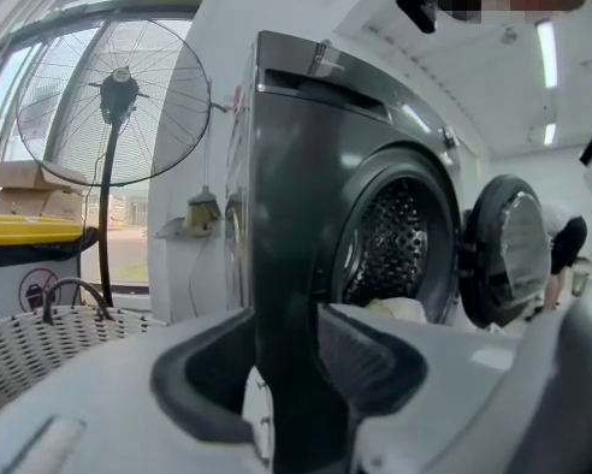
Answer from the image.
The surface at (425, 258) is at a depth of 0.508 metres.
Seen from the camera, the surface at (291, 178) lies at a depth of 0.181 metres.
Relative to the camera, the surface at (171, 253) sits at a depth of 0.588 metres.
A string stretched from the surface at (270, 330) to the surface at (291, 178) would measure 0.163 metres.
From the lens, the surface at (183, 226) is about 0.603 metres away.
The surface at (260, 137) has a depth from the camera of 0.165 metres.
